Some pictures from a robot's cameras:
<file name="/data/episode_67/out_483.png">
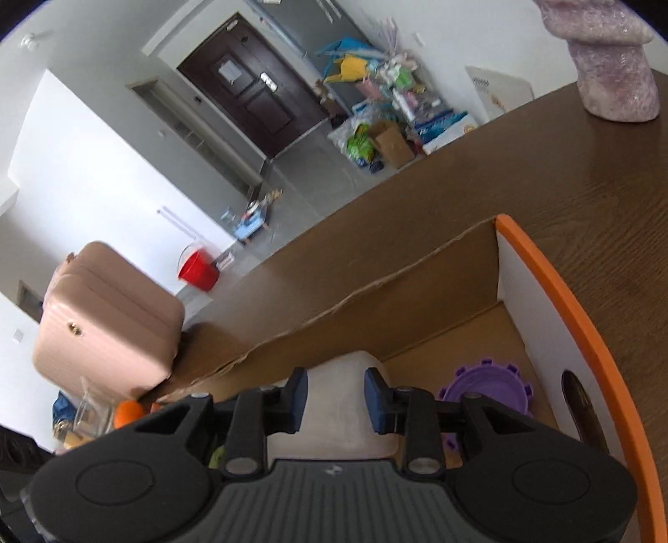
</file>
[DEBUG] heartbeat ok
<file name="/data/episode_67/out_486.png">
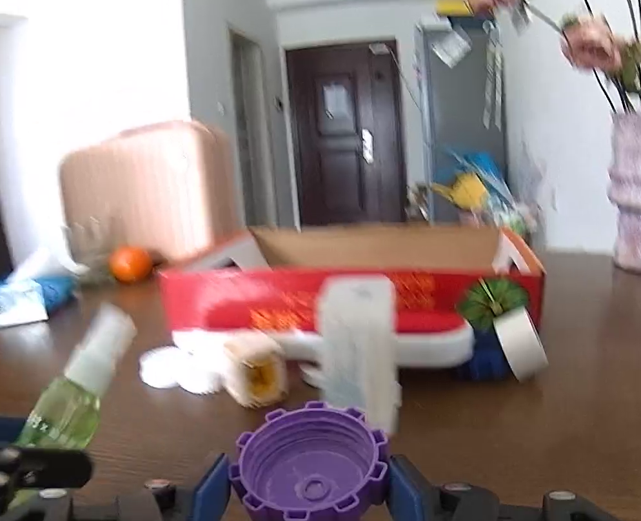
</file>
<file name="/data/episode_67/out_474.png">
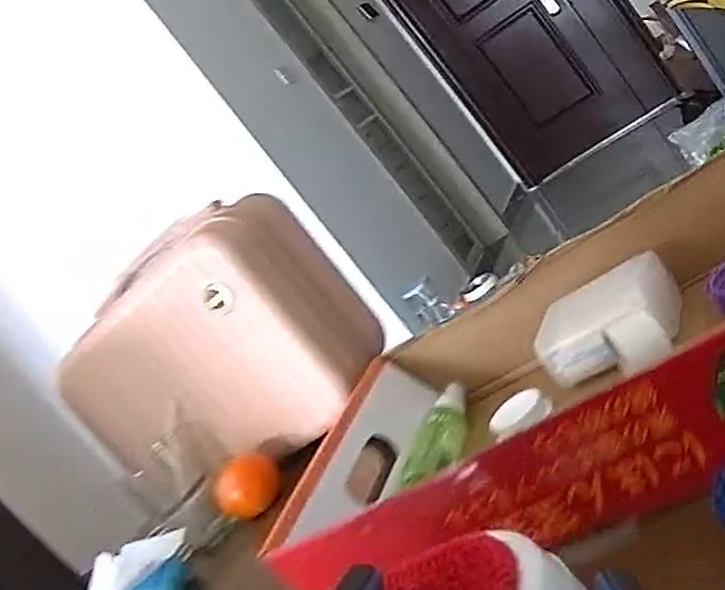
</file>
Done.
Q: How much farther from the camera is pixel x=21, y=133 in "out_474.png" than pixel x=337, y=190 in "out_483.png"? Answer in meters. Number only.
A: 1.04
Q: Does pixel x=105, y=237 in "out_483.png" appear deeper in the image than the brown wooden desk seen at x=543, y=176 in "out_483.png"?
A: Yes.
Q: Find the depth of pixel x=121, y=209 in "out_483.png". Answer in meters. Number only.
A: 2.21
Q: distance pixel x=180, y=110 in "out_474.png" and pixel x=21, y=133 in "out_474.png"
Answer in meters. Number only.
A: 0.81
